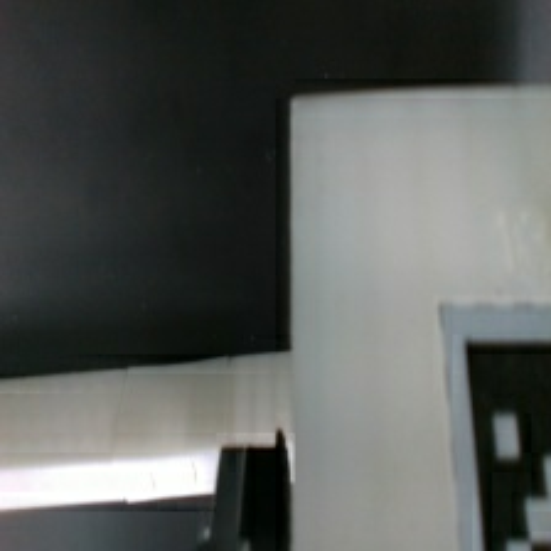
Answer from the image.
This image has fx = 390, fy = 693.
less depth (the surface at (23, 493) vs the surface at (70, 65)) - the surface at (70, 65)
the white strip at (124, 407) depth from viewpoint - 188 mm
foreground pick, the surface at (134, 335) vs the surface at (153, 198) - the surface at (153, 198)
